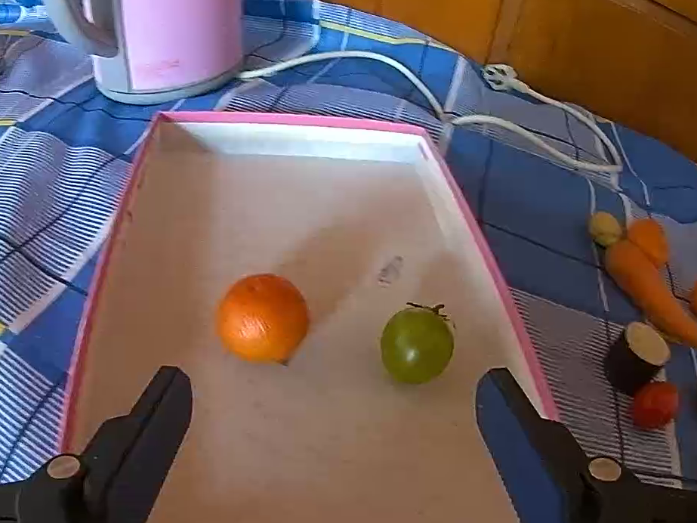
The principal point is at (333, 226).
### With axes x forward, y right, z up, give the vector in inches that goes from the camera to the carrot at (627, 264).
[10.6, 7.9, -0.5]

### Using the camera axes x forward, y right, z up, what are the x, y, z coordinates of the pink kettle in inches?
[12.4, -5.2, 6.8]

